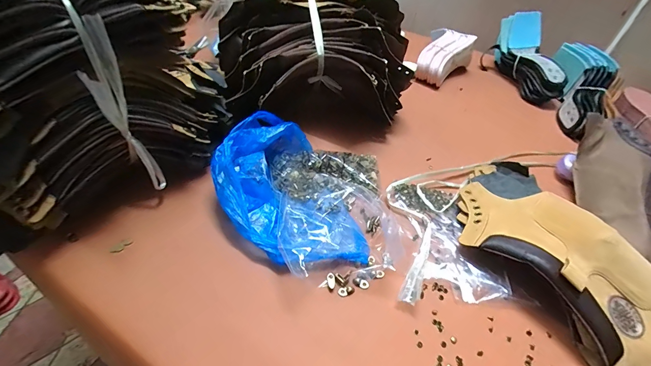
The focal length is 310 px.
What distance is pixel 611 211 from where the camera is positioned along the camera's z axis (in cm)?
43.6

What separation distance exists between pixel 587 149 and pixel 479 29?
56.5 cm

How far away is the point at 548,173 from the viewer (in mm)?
513

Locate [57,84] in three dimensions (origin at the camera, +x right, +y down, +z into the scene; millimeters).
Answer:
(-259, -95, 298)

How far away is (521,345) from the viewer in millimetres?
319

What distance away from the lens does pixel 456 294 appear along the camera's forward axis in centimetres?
35.0

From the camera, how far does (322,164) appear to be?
18.15 inches

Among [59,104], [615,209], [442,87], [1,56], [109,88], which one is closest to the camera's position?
[1,56]

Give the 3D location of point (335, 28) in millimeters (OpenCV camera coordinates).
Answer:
(17, -253, 504)

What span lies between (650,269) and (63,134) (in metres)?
0.647

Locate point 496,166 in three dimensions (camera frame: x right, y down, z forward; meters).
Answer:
(0.277, -0.027, 0.498)

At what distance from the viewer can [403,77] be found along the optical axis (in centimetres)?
53.8

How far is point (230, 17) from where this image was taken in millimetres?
493

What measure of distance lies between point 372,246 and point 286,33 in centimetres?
36.2

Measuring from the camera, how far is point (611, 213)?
0.435m

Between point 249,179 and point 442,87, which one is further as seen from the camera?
point 442,87

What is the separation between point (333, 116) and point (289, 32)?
0.160m

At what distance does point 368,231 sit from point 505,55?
0.611 m

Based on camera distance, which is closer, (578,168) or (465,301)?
(465,301)

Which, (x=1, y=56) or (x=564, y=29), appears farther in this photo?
(x=564, y=29)

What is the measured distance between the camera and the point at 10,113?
10.85 inches

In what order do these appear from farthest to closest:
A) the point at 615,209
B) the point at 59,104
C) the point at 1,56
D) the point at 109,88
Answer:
the point at 615,209, the point at 109,88, the point at 59,104, the point at 1,56
